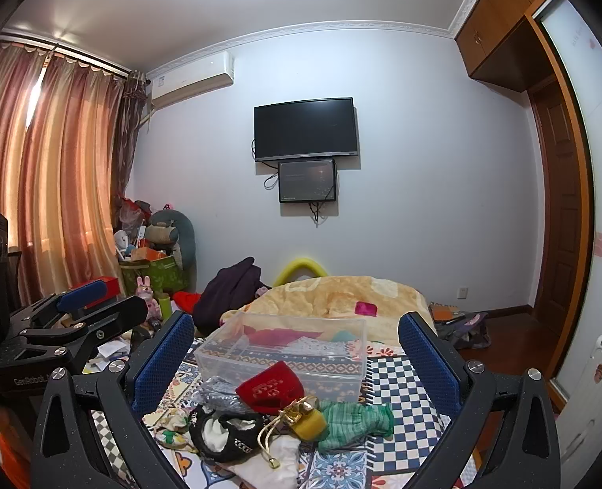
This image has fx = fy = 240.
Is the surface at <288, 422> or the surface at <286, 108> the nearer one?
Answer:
the surface at <288, 422>
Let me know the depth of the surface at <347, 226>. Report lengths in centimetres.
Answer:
170.4 cm
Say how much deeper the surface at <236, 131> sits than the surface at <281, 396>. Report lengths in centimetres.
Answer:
149.5 cm
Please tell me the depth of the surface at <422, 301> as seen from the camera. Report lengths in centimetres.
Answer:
89.3 cm
